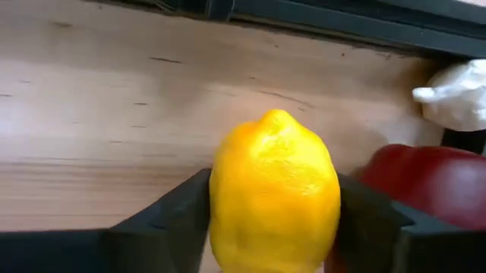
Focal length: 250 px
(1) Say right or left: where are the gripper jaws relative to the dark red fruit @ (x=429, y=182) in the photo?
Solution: Left.
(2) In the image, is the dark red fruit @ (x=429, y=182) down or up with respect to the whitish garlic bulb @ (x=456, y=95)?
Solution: Down.
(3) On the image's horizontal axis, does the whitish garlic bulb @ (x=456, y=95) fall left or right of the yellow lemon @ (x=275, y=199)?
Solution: Right.
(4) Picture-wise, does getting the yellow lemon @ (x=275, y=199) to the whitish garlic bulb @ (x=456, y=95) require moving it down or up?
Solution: Up.
